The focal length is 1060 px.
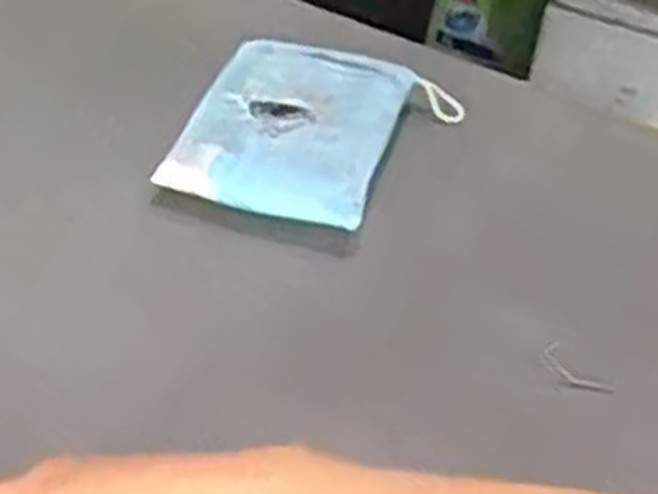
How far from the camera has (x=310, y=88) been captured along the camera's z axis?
2.135 feet

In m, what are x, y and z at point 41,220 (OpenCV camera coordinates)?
(-0.151, -0.014, 0.551)

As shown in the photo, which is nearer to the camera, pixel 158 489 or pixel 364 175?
pixel 158 489

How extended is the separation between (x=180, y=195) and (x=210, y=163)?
0.083ft

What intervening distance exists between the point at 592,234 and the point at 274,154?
0.224 m

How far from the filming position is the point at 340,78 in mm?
668

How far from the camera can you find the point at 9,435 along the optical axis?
48.2 centimetres

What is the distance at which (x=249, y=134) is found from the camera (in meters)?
0.604

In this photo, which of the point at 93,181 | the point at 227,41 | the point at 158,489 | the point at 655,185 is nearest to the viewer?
the point at 158,489

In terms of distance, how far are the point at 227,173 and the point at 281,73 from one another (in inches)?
4.03

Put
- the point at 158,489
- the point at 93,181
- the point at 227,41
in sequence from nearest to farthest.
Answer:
the point at 158,489 < the point at 93,181 < the point at 227,41

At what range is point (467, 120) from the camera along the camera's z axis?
70.1 centimetres

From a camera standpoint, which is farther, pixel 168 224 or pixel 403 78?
pixel 403 78

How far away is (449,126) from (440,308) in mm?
146

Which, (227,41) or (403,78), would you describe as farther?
(227,41)

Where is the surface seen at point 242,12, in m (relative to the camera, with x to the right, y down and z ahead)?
(-0.064, -0.174, 0.785)

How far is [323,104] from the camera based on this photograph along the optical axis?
0.638 m

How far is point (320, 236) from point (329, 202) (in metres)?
0.020

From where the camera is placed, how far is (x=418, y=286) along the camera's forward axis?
0.607 m

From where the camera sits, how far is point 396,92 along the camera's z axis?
677 millimetres

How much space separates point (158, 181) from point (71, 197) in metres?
0.054

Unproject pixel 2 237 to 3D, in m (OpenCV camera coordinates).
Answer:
(-0.166, -0.005, 0.536)

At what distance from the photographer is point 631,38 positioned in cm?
158.5
